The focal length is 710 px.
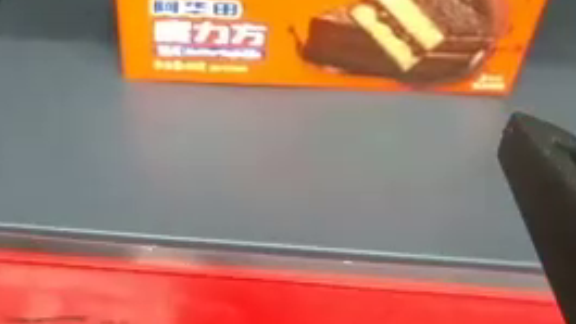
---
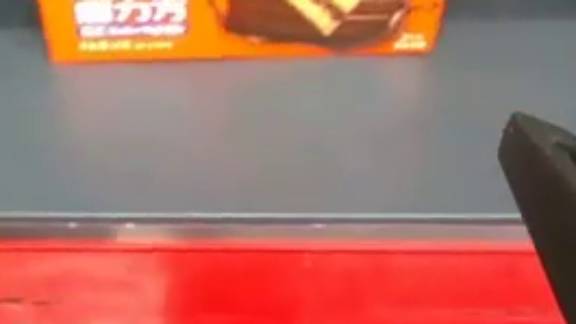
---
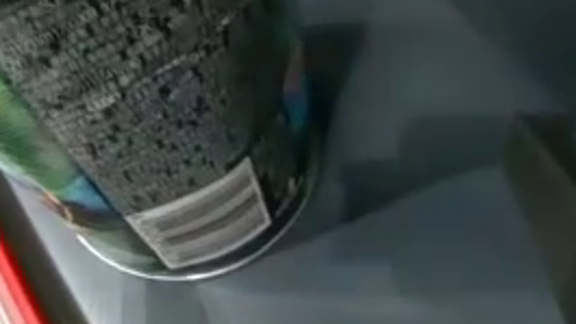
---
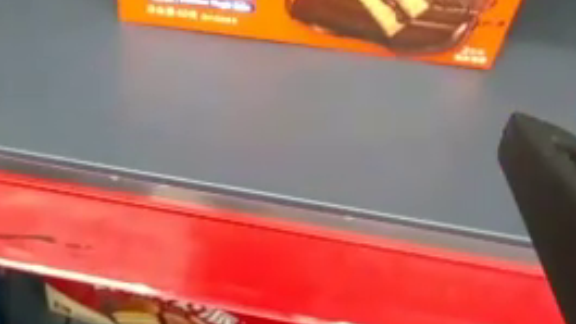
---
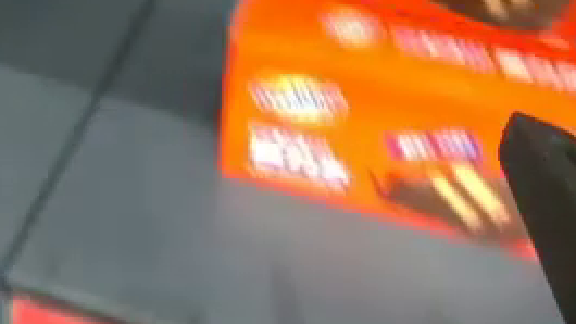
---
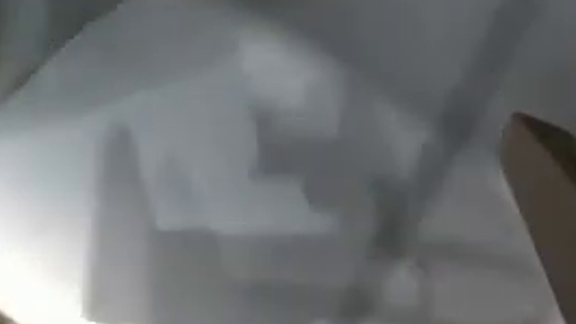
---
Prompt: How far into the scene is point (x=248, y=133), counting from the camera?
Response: 22.7cm

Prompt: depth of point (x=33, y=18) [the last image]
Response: 22.8cm

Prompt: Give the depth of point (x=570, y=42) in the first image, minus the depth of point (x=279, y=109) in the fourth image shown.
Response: 7.0cm

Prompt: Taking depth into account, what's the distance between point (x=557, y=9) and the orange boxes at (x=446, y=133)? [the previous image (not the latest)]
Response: 14.6cm

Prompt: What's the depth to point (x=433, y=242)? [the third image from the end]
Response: 26.6cm

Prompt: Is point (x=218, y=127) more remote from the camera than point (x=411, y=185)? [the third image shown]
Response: No

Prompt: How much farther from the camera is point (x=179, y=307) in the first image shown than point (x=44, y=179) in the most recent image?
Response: 4.3cm

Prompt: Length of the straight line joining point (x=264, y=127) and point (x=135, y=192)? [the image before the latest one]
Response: 7.4cm

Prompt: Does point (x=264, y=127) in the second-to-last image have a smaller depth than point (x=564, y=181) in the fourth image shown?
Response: No

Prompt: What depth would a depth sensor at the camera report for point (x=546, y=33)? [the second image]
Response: 34.4cm

